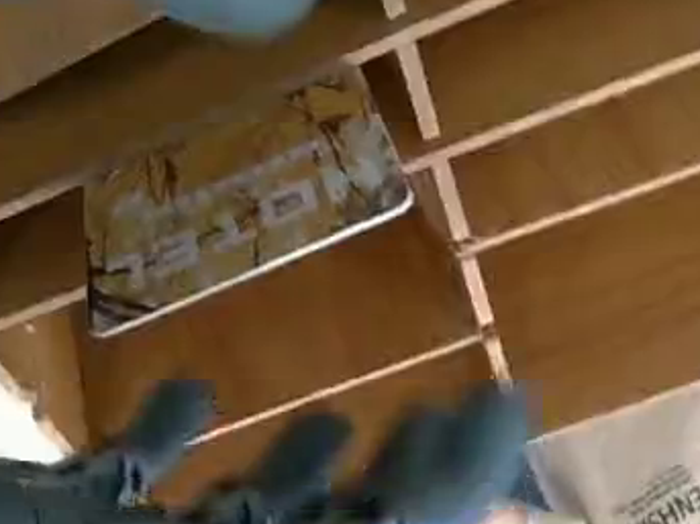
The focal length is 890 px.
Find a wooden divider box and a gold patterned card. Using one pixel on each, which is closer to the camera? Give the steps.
Wooden divider box: at (674, 49), depth ~ 16.4 cm
Gold patterned card: at (241, 206), depth ~ 14.2 cm
Depths: 14.2 < 16.4
Closer to the camera: gold patterned card
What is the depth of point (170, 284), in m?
0.139
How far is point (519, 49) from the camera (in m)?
0.173
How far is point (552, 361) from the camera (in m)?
0.224
